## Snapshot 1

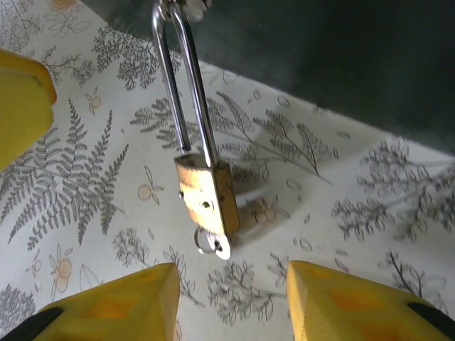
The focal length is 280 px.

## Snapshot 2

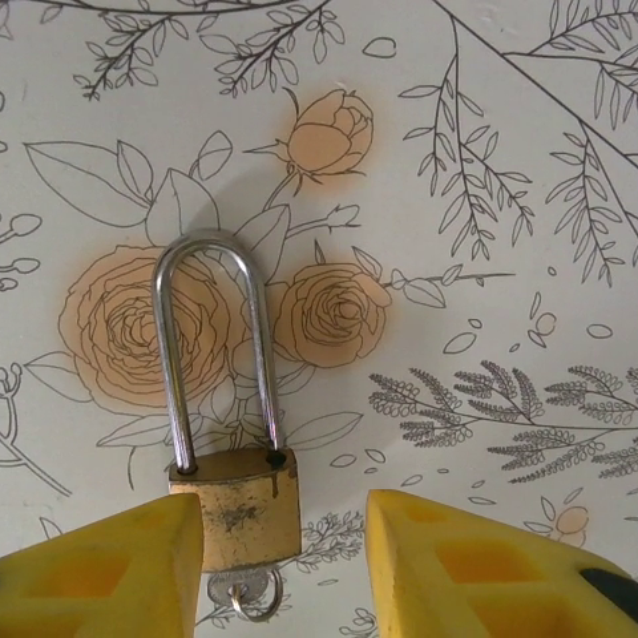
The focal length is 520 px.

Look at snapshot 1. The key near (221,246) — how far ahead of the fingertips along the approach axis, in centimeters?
2

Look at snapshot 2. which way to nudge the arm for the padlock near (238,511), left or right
left

